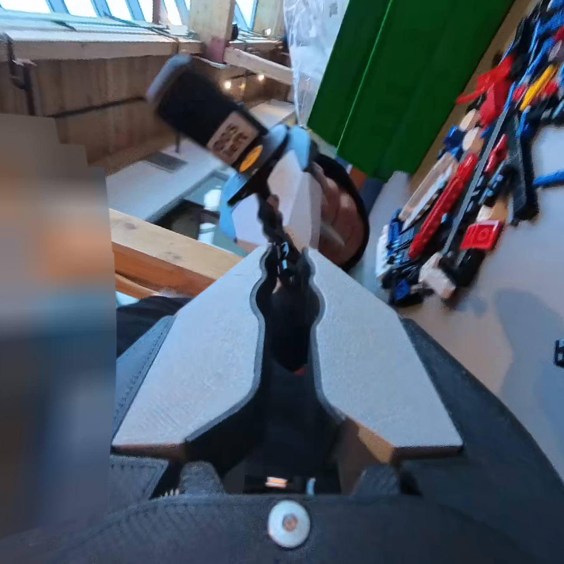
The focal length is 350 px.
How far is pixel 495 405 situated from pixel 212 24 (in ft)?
19.767

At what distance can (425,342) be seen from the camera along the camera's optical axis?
87 mm

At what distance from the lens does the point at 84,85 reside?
3.533m

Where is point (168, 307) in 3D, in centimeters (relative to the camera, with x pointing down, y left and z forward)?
(3.0, 13.3, 41.5)

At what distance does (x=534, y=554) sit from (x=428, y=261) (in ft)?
0.758

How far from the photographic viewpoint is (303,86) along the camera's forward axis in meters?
0.630

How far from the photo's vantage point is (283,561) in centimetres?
4.6

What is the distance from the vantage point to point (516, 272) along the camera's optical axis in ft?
0.545

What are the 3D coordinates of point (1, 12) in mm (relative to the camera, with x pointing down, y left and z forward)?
(-2194, 2282, 2899)

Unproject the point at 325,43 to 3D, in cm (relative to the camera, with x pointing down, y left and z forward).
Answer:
(-40.8, -7.6, 59.8)

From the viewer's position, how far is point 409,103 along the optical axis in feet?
1.231

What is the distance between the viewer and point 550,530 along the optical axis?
0.052 metres

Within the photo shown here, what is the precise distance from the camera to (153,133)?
4.889 metres

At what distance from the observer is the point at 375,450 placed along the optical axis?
6.5 cm
